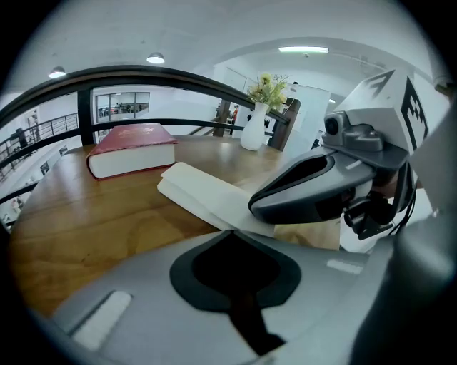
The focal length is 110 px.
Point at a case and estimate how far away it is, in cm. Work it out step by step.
Location: (203, 192)
Edges: (209, 223), (227, 182)
Size in pixels = sqrt((227 - 209)^2 + (223 - 182)^2) = 45 px
Actual size: about 5.9 cm
Depth = focal length * actual size / size in pixels = 110 * 5.9 / 45 = 14.4 cm
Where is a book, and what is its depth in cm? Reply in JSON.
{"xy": [131, 146], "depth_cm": 14.2}
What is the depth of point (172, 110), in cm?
159.4
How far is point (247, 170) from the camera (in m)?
0.28
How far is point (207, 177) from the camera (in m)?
0.15
